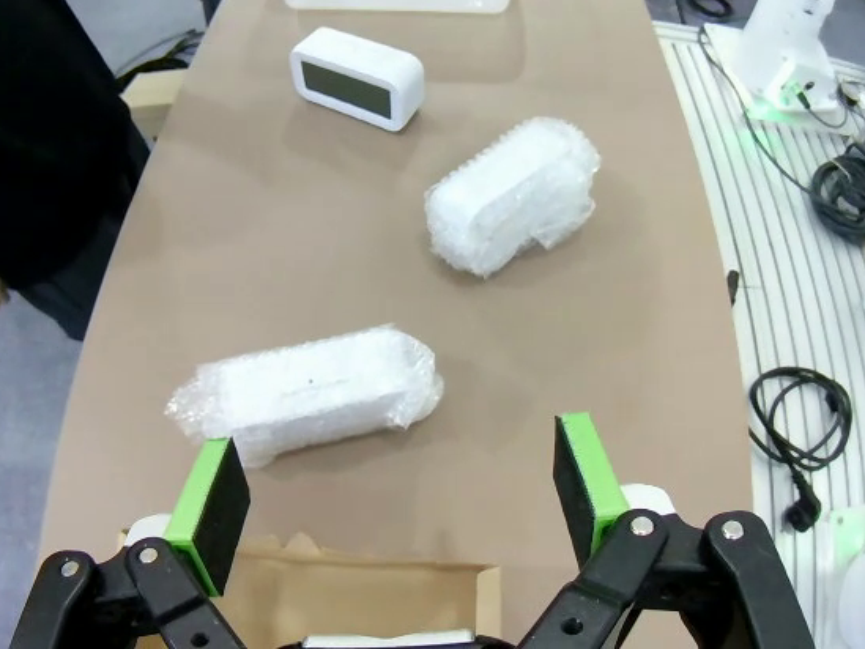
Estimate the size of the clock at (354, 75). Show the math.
Actual span ~ 14.4 cm
Edge pixels: (292, 53), (423, 100)
Span in the image = sqrt((423 - 292)**2 + (100 - 53)**2) = 139 px
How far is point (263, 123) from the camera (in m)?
0.597
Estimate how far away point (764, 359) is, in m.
0.577
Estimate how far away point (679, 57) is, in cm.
82.6
